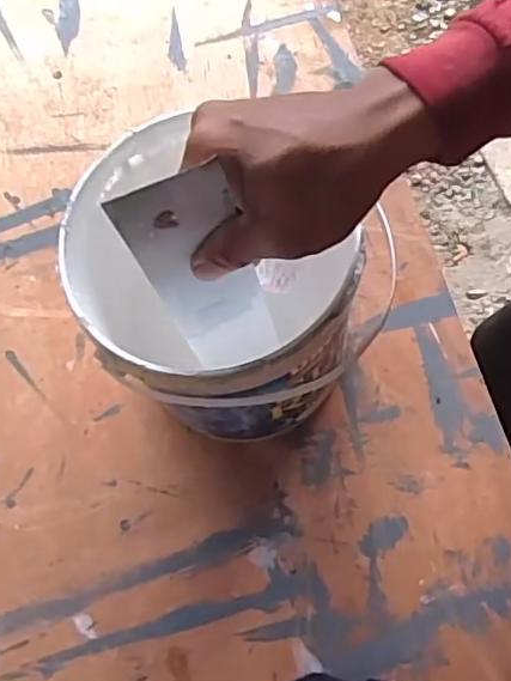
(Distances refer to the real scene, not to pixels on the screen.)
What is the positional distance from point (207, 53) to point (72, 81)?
138mm

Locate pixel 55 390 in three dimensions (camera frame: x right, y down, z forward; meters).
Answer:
(-0.159, 0.037, 0.575)

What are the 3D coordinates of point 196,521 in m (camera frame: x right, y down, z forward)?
(-0.041, 0.132, 0.532)

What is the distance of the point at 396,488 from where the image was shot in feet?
1.718

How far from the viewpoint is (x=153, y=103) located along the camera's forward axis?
26.05 inches

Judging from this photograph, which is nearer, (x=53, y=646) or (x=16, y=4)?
(x=53, y=646)

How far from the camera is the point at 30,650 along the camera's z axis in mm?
518

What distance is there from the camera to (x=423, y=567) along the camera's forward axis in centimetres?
50.4

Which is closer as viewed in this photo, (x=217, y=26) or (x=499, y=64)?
(x=499, y=64)

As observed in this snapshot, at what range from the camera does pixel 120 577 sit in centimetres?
52.5

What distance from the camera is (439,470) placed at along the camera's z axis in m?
0.524

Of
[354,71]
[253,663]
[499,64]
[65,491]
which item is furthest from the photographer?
[354,71]

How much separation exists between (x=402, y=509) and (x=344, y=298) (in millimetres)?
220

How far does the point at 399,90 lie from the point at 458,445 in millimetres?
325

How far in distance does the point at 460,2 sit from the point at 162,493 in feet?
5.070

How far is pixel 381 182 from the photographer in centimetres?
29.8

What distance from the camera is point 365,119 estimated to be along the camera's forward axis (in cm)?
28.6

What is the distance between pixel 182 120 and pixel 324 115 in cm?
14.1

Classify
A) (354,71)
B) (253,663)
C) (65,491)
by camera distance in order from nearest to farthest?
1. (253,663)
2. (65,491)
3. (354,71)

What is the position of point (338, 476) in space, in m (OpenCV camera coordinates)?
(0.066, 0.103, 0.530)

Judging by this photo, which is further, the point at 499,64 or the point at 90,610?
the point at 90,610

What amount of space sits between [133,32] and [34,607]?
53.0 centimetres

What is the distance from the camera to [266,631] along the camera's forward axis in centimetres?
50.4
